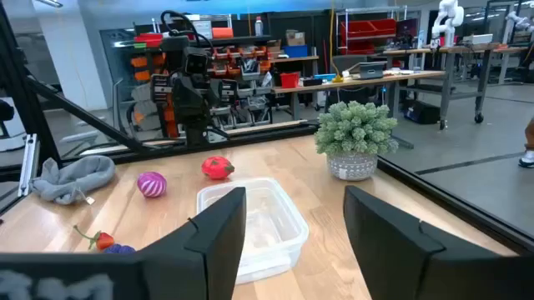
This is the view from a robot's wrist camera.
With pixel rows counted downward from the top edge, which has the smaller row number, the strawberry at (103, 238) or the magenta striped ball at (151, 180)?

The magenta striped ball

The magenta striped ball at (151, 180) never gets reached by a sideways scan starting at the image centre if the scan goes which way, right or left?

Right

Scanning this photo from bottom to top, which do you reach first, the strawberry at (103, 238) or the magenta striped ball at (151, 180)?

The strawberry

